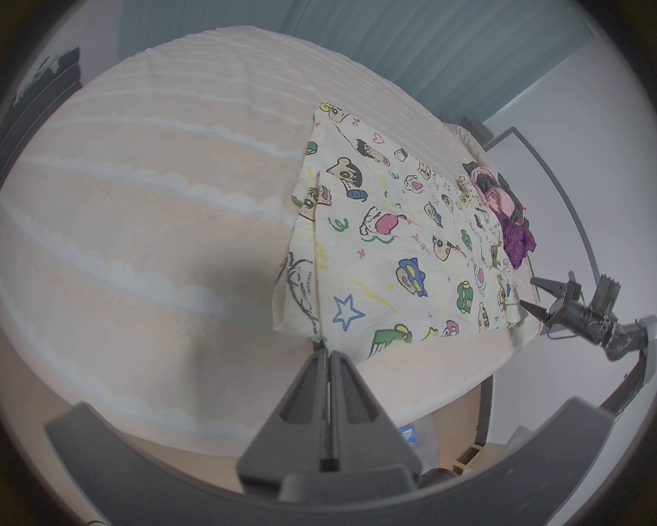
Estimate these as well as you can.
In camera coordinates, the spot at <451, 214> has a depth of 28.9 cm.
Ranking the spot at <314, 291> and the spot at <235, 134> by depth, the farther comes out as the spot at <235, 134>.
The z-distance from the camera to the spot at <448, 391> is 15.3 cm.
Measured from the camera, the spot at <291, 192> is 14.7 cm away.
